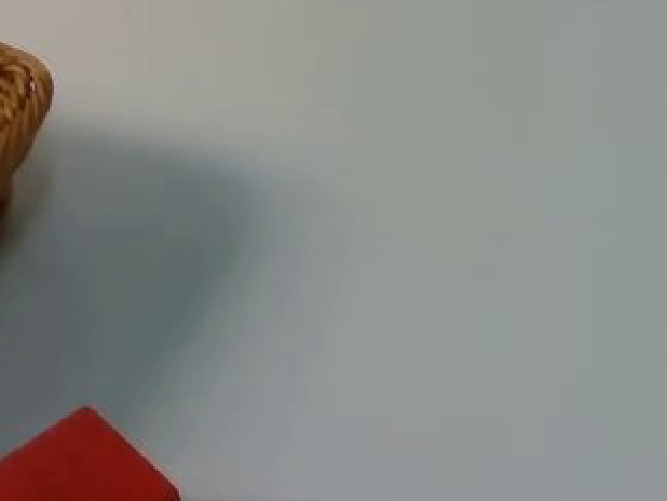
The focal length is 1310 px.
Query: How far from the camera would you say the surface at (279, 104) is?
Result: 640 millimeters
Query: Which is closer to the camera if you compare the surface at (465, 223) and the surface at (199, 35)?
Result: The surface at (465, 223)
Query: What's the depth of the surface at (385, 458) in this frame?
Result: 490 millimeters
Query: Range to the surface at (622, 271)?
Result: 554 millimeters
Query: Does the surface at (640, 413) lie beyond 1000 millimeters of the camera? (yes/no)
Result: No
